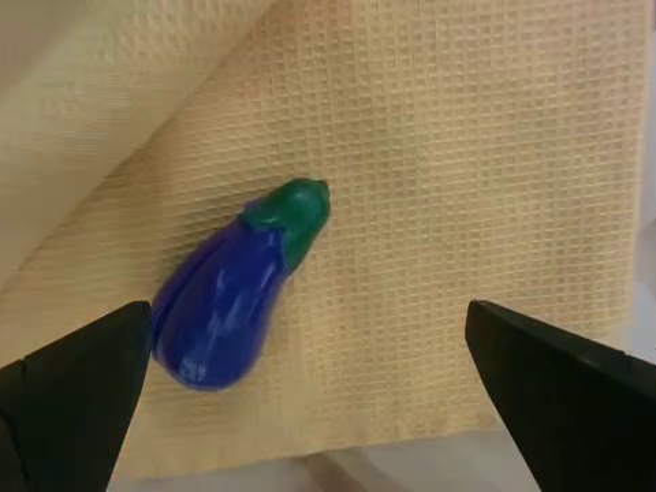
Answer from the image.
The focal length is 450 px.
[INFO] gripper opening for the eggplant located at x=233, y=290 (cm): 2.9
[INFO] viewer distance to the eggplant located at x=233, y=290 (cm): 12.6
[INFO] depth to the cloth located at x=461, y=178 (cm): 15.2
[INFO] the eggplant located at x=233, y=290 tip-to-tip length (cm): 6.5
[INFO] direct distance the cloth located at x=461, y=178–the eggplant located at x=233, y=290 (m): 0.087
